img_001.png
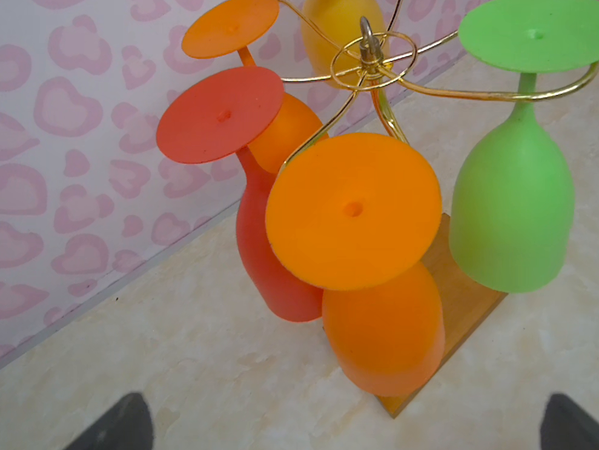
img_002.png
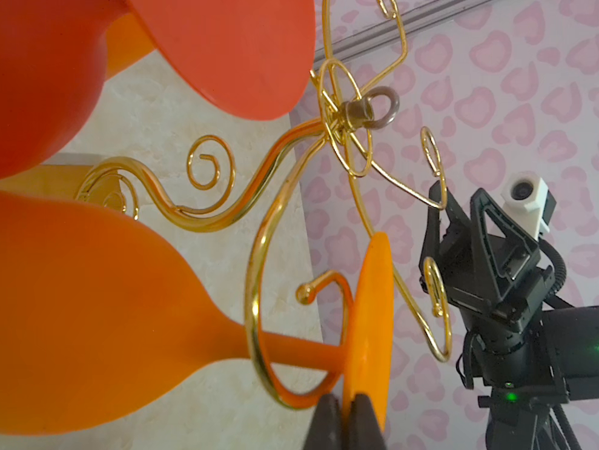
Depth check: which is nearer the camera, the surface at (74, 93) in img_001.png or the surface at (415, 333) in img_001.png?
The surface at (415, 333) in img_001.png
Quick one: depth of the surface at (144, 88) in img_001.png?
Roughly 54.6 centimeters
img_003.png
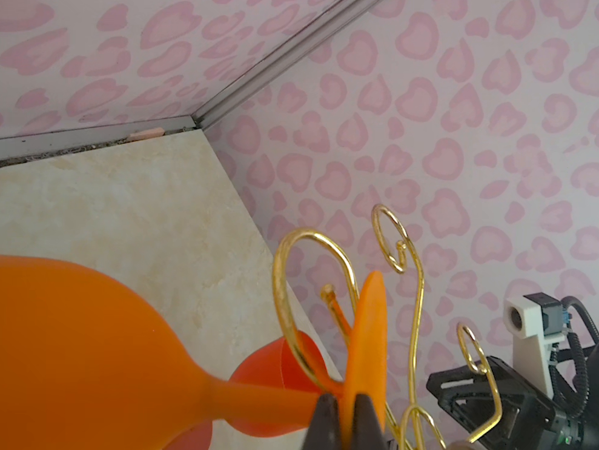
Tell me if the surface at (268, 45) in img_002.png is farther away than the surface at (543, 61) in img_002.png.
No
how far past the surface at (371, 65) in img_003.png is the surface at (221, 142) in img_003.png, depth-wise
Roughly 13.4 centimeters
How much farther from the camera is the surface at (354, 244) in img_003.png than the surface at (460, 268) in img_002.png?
44.4 centimeters
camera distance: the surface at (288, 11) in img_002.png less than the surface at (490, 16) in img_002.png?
Yes
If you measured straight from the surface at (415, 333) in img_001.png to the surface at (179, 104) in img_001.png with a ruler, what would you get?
Roughly 19.2 centimeters
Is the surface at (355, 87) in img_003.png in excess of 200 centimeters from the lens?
No
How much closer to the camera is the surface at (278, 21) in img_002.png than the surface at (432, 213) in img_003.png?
61.8 centimeters
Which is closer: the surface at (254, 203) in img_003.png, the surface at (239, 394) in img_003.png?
The surface at (239, 394) in img_003.png
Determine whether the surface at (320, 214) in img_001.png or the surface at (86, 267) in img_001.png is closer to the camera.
The surface at (320, 214) in img_001.png
